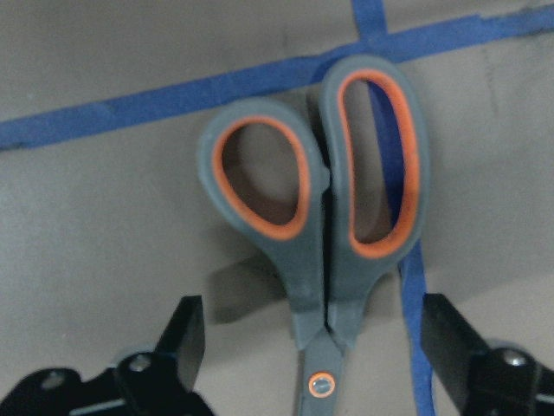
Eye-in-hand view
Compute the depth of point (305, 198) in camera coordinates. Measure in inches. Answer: Maybe 5.5in.
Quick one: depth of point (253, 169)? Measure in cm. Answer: I'd estimate 14.3cm.
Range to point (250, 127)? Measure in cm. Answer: About 14.1cm.
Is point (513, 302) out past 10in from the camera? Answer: no
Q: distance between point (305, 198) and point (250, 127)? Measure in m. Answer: Best guess: 0.032m.
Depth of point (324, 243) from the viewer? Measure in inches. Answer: Estimated at 5.9in.
